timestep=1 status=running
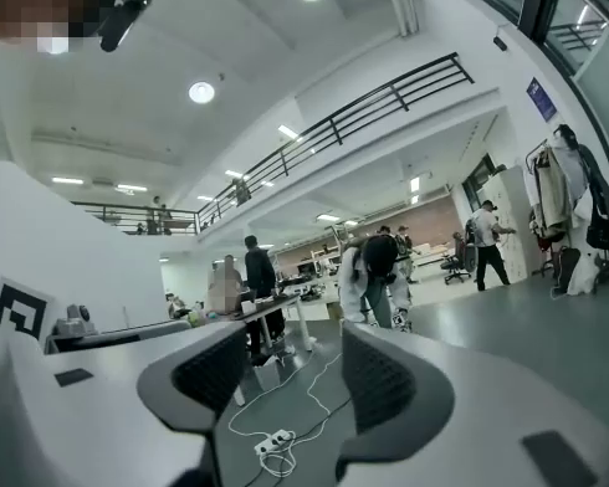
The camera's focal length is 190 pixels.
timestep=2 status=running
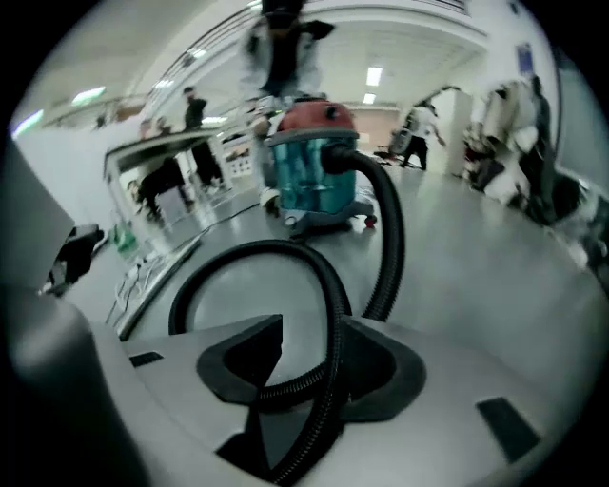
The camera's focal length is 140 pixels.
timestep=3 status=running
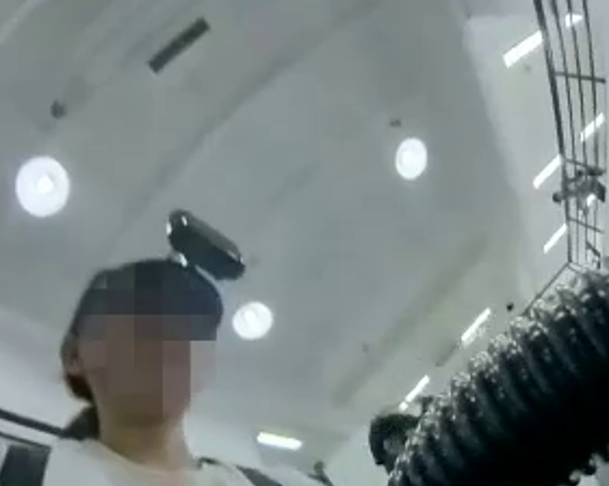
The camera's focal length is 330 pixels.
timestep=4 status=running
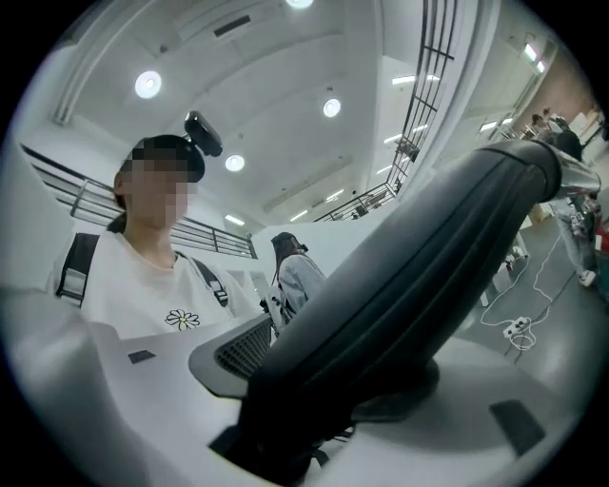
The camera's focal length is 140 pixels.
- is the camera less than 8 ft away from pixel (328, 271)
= Nope
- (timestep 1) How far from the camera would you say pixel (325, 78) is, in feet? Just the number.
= 11
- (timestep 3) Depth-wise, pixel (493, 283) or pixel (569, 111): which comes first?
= pixel (569, 111)
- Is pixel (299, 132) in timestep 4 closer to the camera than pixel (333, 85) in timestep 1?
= Nope
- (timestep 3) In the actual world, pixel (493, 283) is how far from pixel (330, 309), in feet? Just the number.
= 13
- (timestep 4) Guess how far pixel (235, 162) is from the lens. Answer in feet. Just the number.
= 11
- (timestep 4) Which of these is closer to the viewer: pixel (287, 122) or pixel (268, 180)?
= pixel (287, 122)
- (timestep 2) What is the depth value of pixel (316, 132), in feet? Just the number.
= 1
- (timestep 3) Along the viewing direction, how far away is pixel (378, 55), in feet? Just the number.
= 16
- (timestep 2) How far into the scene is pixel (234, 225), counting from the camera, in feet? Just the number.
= 2
